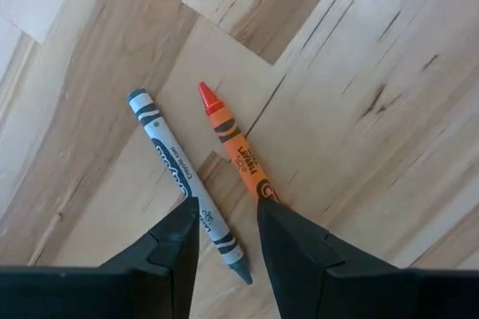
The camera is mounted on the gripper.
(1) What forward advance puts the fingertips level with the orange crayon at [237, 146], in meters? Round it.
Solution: 0.01m.
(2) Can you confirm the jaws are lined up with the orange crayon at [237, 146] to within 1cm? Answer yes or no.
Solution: No.
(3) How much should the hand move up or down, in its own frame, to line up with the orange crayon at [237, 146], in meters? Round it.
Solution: 0.02m up.
